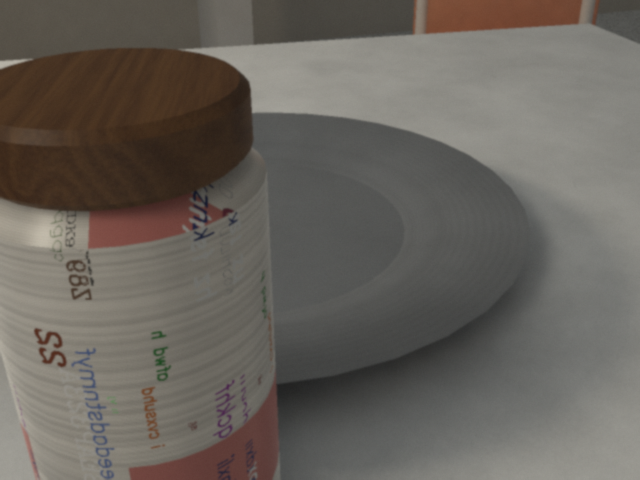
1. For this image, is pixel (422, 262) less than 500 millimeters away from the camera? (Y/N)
Y
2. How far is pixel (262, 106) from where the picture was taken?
about 494 millimeters
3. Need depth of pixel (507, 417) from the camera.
about 231 millimeters
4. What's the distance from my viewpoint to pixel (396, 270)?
about 298 millimeters
